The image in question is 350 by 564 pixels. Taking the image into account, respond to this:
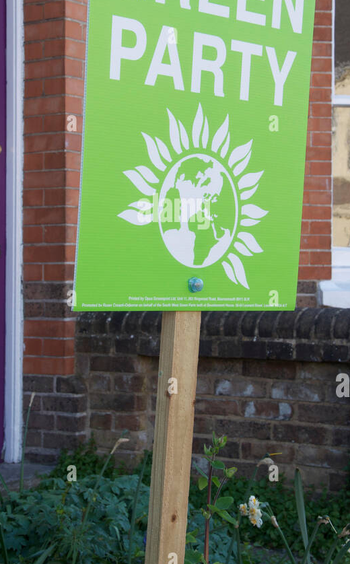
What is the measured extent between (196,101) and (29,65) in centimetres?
326

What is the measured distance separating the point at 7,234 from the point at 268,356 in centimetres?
164

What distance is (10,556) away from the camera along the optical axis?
335 cm

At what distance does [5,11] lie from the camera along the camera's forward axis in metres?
5.37

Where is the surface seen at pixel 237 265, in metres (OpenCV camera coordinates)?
(0.16, -0.04, 2.45)

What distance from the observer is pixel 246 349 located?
506 cm

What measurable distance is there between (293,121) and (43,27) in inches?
121

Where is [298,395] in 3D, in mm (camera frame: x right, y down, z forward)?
(646, 592, 4971)

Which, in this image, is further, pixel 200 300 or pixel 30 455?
pixel 30 455

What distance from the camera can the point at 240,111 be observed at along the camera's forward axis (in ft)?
7.97

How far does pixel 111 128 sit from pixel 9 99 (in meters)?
3.39

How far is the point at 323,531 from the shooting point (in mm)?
4672

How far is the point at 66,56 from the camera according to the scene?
17.1 feet

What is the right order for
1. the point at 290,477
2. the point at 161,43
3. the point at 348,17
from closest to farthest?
the point at 161,43 < the point at 290,477 < the point at 348,17

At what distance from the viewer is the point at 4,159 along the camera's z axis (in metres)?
5.40

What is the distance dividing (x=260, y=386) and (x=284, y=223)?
8.62ft

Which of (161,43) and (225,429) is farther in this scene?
(225,429)

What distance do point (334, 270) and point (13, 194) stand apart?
2.60m

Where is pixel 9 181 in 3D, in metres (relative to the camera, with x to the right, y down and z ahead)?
(-0.95, -0.58, 5.39)

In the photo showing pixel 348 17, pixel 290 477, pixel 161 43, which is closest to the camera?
pixel 161 43

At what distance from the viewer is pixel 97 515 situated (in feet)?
11.6

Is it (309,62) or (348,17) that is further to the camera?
(348,17)

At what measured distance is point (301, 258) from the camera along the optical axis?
6.80m
